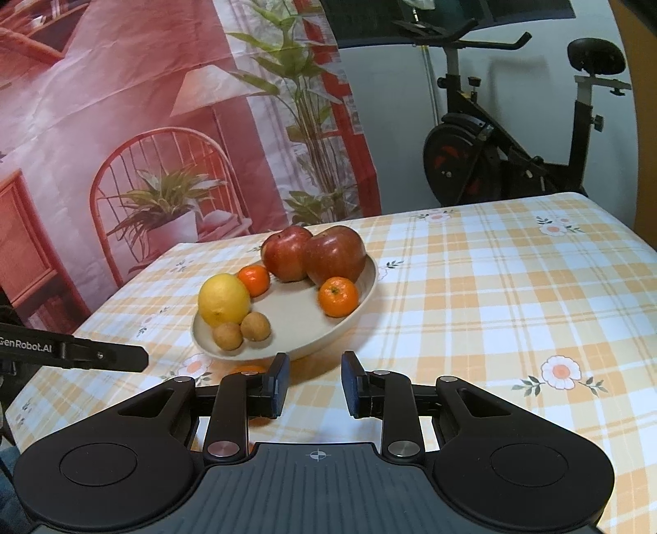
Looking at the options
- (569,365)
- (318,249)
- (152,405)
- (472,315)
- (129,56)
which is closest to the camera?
(152,405)

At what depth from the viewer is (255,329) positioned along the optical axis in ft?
0.872

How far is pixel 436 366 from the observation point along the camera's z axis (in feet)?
0.645

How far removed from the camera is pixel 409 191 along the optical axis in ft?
4.932

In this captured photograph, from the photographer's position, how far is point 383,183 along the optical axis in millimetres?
1500

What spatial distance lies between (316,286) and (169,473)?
0.947 feet

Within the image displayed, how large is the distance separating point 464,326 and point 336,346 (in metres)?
0.105

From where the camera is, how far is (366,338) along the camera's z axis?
0.246m

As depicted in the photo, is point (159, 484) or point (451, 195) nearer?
point (159, 484)

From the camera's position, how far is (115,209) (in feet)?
2.099

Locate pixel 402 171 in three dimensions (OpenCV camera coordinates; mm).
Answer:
(450, -599, 1458)

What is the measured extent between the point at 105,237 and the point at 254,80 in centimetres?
59.6

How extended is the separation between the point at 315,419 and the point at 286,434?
0.022 m

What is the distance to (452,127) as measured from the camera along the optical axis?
41.64 inches

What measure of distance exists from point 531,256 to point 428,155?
1.236m

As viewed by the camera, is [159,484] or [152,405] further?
[152,405]

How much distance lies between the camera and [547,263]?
0.791ft

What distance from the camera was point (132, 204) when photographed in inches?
26.05

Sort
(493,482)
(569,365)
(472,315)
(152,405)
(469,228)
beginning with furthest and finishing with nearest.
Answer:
(469,228)
(472,315)
(569,365)
(152,405)
(493,482)

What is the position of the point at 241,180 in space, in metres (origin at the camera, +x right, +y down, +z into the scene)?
(-0.208, -0.302, 0.816)

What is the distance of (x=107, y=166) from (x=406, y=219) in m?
0.700

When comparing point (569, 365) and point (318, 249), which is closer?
point (569, 365)

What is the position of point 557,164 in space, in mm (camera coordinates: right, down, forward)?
(772, -391, 688)
